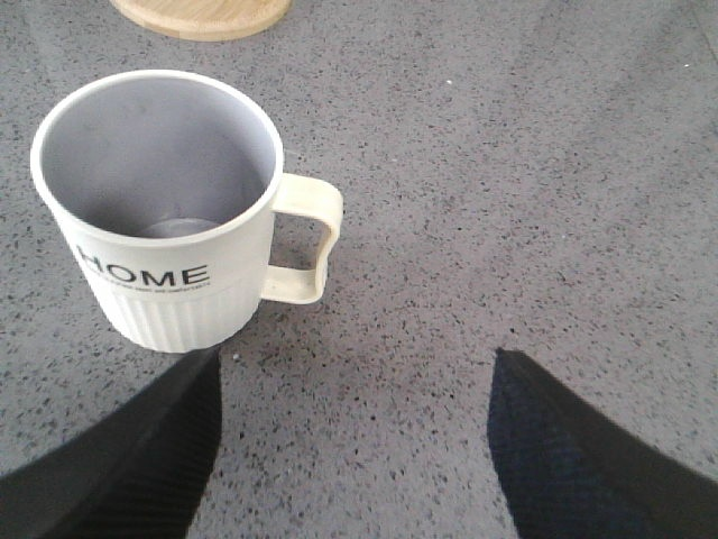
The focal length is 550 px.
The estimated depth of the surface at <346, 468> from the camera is 24.0 centimetres.
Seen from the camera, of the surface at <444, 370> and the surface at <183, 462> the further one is the surface at <444, 370>.
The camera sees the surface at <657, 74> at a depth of 44.0 centimetres.
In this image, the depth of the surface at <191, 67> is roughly 35.5 centimetres.
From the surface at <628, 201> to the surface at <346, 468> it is 25.0 centimetres.
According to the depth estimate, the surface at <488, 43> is 42.3 centimetres from the camera.
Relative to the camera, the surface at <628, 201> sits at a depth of 35.8 centimetres.
